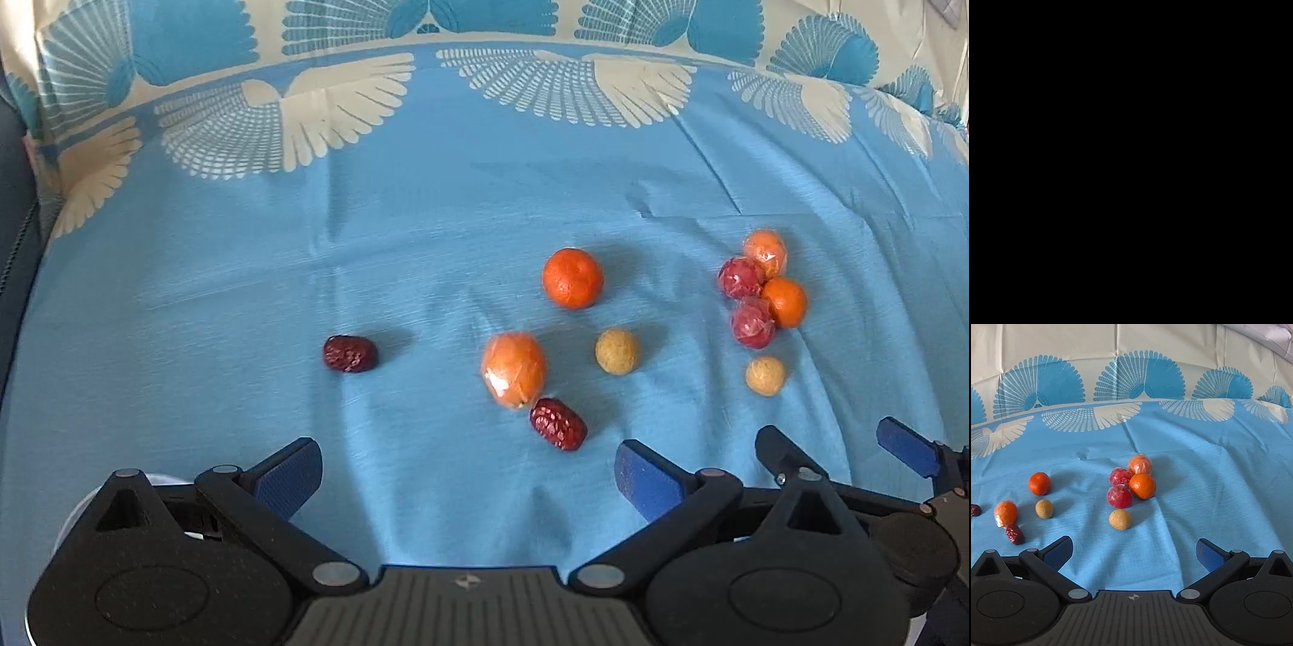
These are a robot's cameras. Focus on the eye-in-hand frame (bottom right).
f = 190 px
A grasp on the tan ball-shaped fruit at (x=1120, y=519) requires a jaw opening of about 0.028 metres.
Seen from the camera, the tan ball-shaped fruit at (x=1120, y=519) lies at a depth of 0.221 metres.
